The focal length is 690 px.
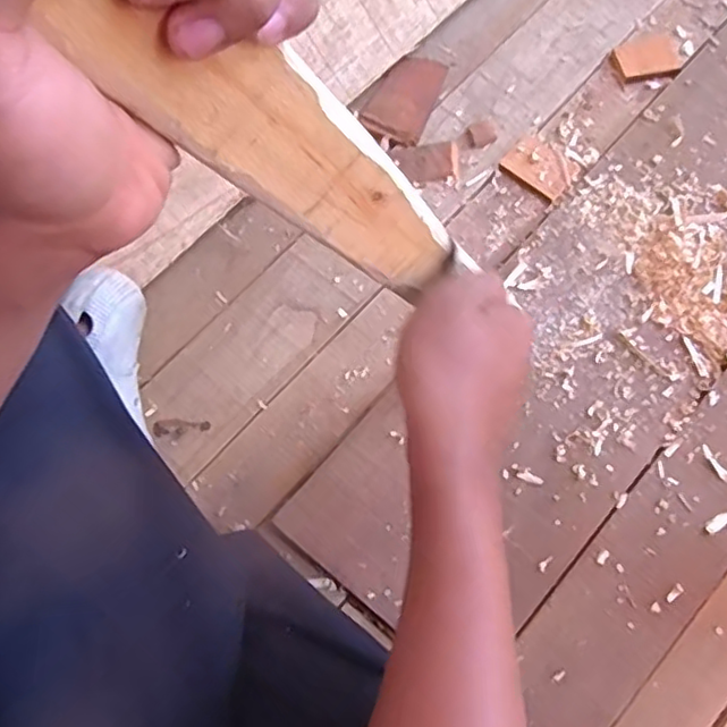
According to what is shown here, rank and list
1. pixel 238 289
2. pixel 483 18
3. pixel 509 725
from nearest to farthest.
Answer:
1. pixel 509 725
2. pixel 238 289
3. pixel 483 18

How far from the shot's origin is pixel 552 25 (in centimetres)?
68.5

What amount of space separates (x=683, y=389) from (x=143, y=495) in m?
0.42

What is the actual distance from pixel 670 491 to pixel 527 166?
0.31 m

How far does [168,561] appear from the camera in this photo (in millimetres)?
413

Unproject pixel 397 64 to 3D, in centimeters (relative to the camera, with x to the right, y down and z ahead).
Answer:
(3.3, -28.4, 66.3)

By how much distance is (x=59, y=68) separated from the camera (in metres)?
0.17

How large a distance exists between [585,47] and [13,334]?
0.62m

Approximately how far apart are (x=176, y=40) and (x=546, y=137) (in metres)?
0.52

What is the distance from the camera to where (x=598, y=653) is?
0.50 metres

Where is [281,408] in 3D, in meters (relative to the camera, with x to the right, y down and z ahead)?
(-0.066, 0.037, 0.570)

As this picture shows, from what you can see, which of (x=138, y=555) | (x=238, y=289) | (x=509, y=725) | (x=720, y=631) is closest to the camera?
(x=509, y=725)

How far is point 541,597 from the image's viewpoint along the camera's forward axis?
510 mm

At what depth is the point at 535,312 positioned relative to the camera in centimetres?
58.1

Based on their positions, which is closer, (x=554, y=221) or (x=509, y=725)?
(x=509, y=725)

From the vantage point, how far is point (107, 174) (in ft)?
0.64

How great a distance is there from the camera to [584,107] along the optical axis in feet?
2.15

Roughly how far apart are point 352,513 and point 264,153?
1.108 feet

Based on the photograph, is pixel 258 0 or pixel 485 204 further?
pixel 485 204

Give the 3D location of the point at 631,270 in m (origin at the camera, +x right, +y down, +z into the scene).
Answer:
(0.232, -0.080, 0.586)

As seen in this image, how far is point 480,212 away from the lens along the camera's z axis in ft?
2.04

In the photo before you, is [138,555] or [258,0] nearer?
[258,0]

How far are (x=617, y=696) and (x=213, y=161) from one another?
0.47 meters
